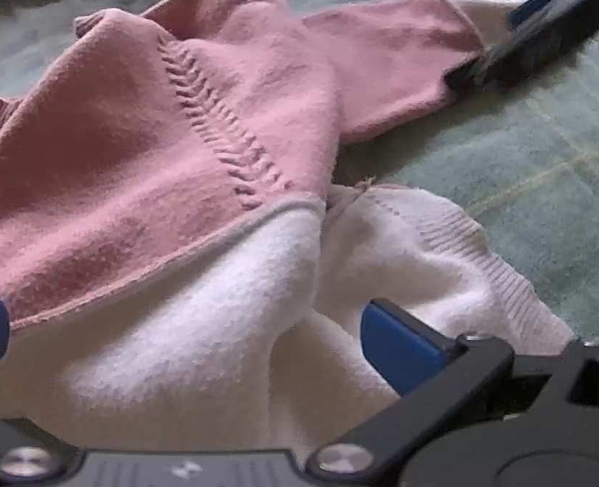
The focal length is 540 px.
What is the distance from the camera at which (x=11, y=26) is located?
0.433 metres

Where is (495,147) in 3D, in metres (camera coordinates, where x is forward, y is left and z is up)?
(0.324, -0.126, 0.056)

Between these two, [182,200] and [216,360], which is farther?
[182,200]

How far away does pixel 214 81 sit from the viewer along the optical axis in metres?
0.264

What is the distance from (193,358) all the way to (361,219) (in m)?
0.121

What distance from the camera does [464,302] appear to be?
0.211 meters

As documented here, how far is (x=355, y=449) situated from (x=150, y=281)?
5.16 inches

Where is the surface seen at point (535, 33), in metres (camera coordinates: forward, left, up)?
(0.228, -0.117, 0.094)

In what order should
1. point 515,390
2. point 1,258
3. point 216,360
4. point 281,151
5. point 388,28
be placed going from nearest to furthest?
point 515,390
point 216,360
point 1,258
point 281,151
point 388,28

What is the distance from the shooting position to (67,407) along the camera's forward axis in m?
0.171

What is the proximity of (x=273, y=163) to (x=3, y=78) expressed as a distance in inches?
11.51

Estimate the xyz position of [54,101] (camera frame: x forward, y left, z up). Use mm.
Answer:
(229, 114, 66)

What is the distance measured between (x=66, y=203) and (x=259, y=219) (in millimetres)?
88

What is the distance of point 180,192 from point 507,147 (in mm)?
217

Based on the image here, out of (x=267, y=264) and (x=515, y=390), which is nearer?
(x=515, y=390)

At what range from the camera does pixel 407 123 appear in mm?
334

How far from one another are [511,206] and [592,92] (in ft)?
0.565

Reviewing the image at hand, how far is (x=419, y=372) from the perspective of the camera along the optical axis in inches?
4.58

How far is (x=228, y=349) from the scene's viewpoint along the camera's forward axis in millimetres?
166

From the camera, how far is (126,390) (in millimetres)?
169

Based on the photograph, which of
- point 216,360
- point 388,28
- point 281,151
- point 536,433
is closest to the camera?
point 536,433

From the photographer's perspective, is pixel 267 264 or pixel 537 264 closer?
pixel 267 264

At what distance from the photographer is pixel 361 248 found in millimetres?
246
